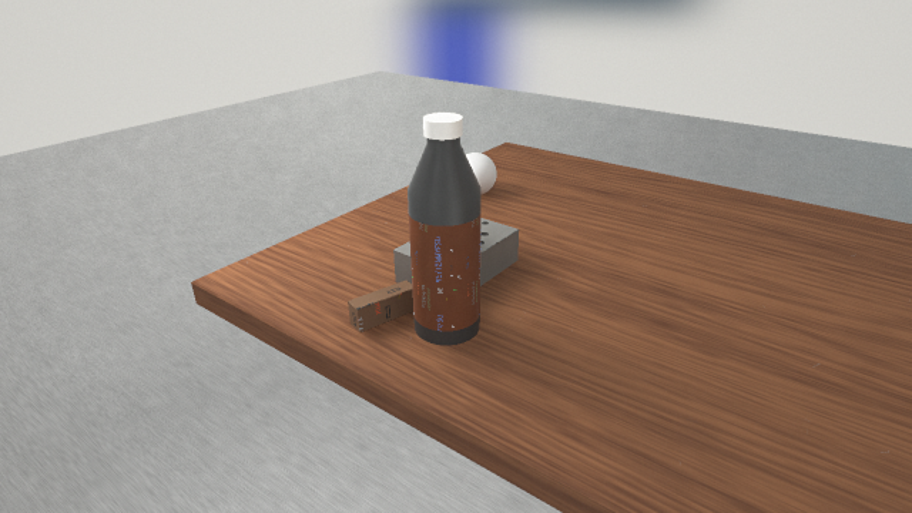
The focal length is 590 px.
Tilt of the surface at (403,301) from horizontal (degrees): 89°
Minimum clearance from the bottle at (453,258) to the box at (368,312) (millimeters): 9 mm
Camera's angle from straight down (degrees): 62°
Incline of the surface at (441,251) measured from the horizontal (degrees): 90°
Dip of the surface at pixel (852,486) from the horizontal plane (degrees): 0°
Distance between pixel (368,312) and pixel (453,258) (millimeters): 105 mm
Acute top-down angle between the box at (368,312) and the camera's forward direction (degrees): 54°
